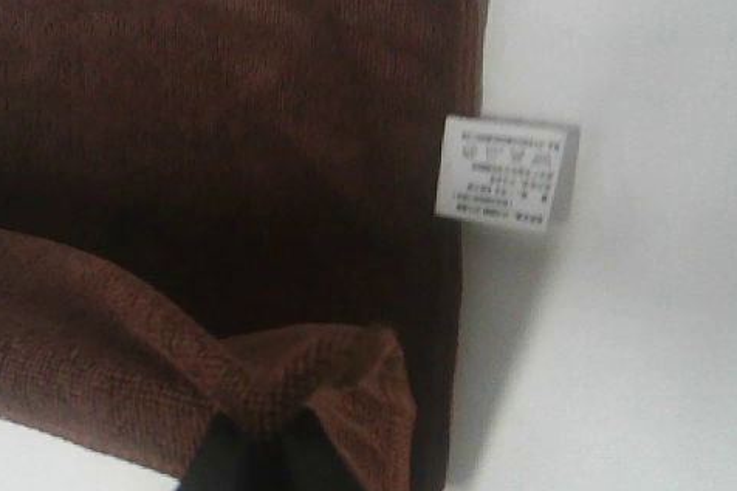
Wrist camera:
### Would a 0.62 inches gap between the fingers be wide enough for the small white tag? Answer yes or no.
No.

### Taking the small white tag as reference, does the towel seen at x=133, y=127 lie to the right or left of it in the picture?
Left.

